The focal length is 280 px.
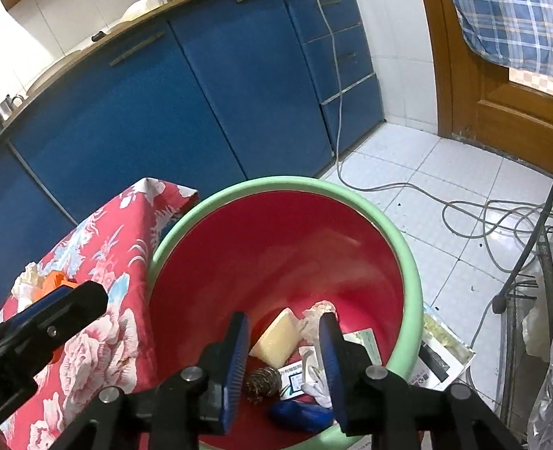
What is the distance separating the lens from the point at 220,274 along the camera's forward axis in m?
0.32

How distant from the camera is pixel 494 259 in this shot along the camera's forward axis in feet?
2.05

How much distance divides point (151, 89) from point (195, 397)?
2.299 ft

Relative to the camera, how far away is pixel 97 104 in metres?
0.51

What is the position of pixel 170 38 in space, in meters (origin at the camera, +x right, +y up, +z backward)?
(-0.261, 0.467, -0.550)

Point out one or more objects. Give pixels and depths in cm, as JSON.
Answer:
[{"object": "steel scourer", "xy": [262, 381], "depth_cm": 33.3}, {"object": "red bin", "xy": [203, 256], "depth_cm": 30.0}]

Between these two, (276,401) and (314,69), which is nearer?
(276,401)

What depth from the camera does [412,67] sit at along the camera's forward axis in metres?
0.93

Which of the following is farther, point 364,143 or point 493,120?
point 364,143

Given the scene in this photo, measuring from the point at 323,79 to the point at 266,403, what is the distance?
3.230 feet

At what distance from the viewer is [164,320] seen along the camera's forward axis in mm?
250

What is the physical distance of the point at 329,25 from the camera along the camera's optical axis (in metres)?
0.82

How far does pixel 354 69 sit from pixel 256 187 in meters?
0.99

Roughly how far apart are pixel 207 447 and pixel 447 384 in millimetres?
319

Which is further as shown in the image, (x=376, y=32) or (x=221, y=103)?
(x=376, y=32)

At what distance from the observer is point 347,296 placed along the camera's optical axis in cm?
37.4

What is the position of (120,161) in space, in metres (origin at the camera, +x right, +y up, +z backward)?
(-0.380, 0.163, -0.603)

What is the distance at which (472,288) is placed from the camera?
1.988 feet
